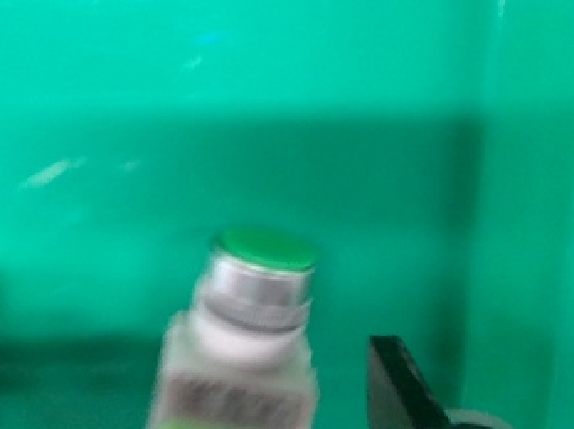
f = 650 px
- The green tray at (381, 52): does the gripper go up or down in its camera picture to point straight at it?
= up
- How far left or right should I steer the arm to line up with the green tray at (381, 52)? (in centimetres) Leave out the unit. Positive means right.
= 5.1
